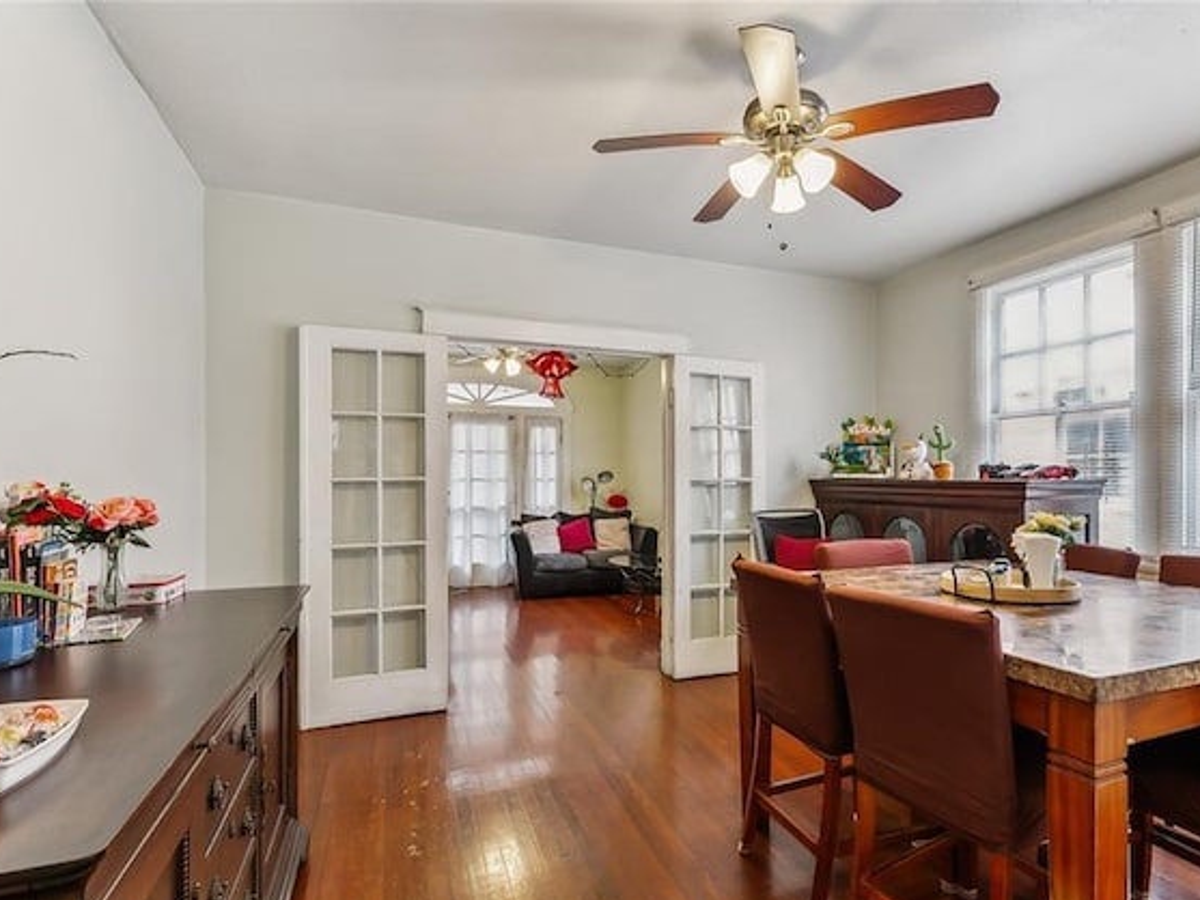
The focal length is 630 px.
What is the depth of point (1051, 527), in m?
1.94
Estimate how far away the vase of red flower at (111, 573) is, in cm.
171.6
